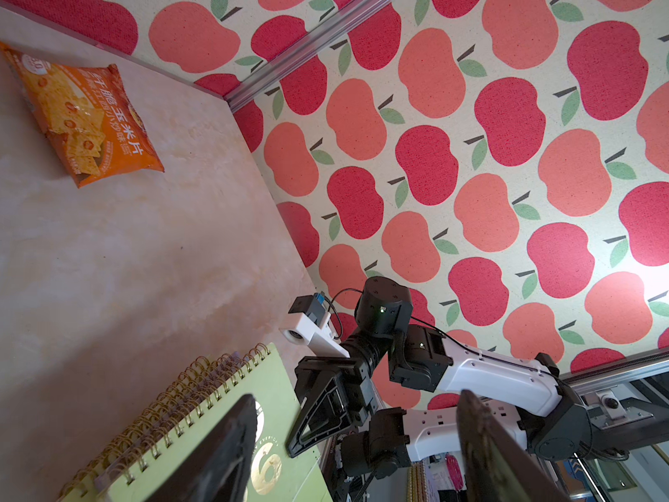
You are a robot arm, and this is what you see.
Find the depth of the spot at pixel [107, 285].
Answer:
approx. 31.2 centimetres
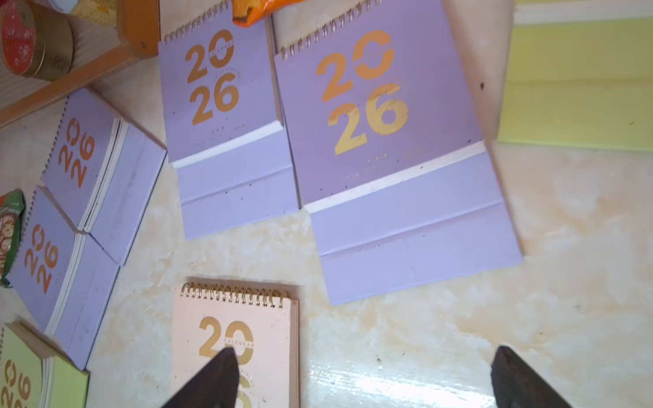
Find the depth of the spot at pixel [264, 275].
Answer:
approx. 29.7 centimetres
